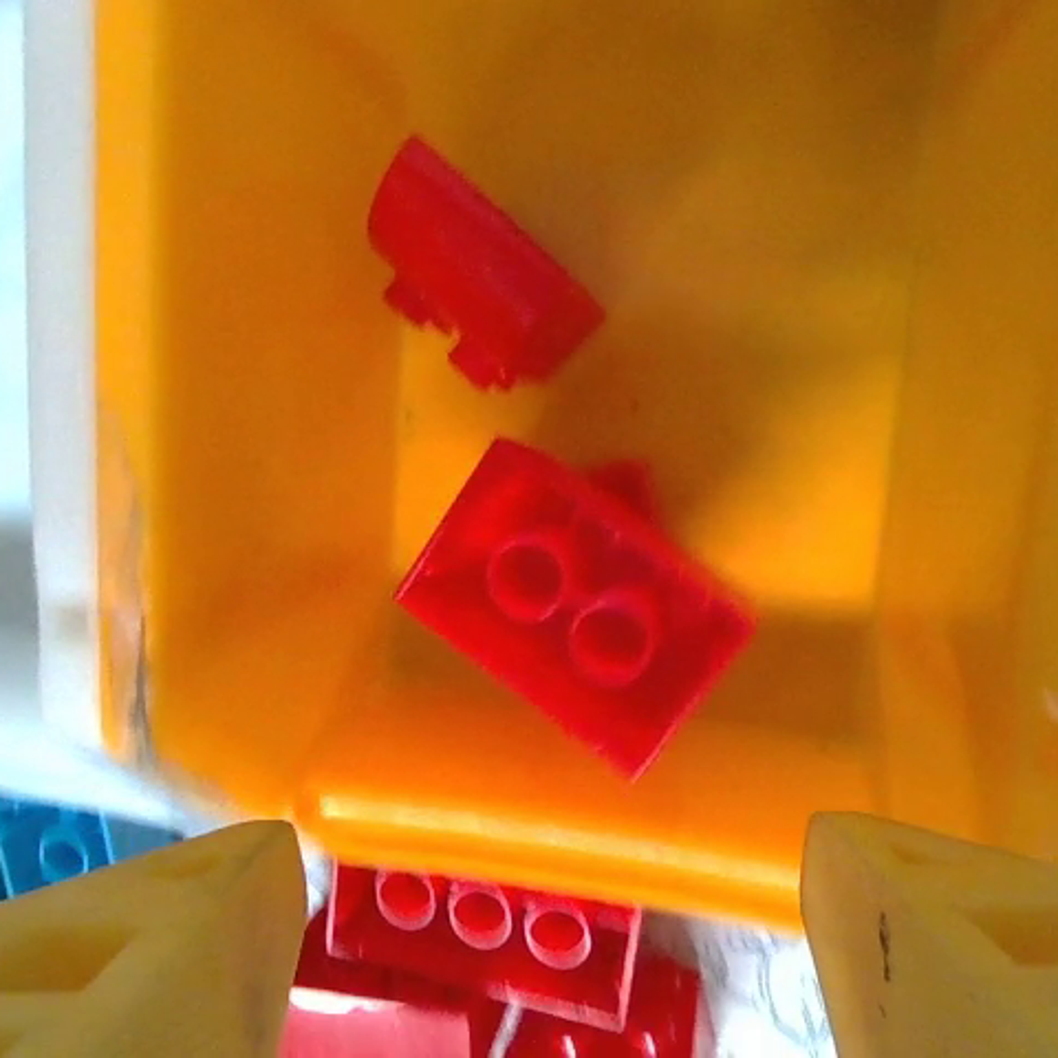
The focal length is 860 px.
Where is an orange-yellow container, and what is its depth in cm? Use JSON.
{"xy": [871, 230], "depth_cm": 15.6}
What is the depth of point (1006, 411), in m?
0.102
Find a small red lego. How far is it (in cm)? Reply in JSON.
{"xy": [547, 953], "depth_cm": 16.7}
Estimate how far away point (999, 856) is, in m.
0.078
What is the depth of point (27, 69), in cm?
10.4
